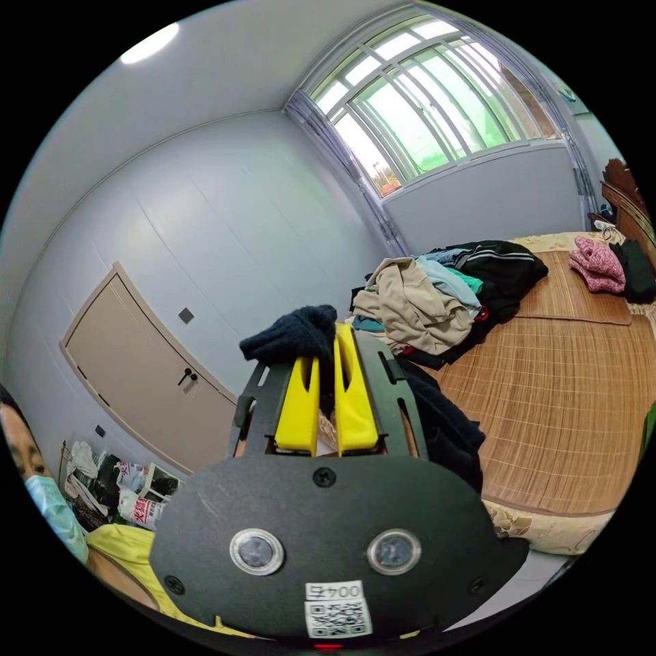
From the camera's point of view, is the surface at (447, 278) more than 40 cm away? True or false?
True.
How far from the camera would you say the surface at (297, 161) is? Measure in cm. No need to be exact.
187
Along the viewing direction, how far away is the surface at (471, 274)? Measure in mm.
756
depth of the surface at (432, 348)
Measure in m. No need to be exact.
0.78
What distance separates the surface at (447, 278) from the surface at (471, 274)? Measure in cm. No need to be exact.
17
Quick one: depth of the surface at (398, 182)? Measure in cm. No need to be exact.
194
